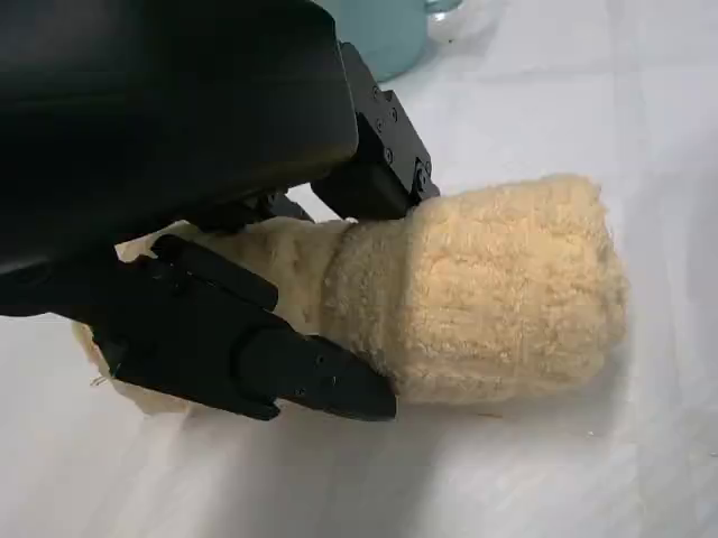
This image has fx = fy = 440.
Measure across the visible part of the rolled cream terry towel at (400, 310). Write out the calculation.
Physical span ≈ 5.3 cm
Edge pixels: (389, 221), (413, 402)
Span in pixels = √((413 − 389)² + (402 − 221)²) = 183 px
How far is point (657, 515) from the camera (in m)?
0.11
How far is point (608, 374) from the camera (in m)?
0.14
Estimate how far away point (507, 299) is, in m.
0.11
